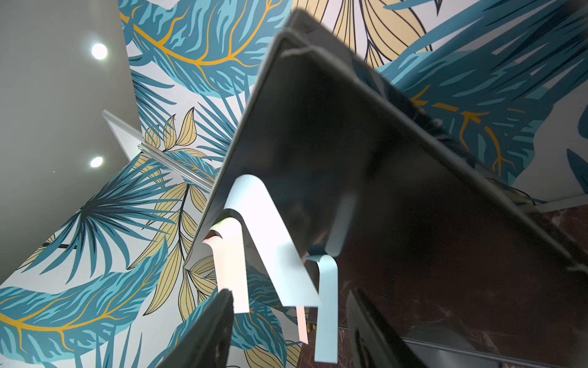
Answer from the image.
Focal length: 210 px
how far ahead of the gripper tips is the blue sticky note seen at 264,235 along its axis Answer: That'd be 3.7 centimeters.
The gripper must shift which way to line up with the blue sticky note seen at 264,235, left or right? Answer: Left, that's it.
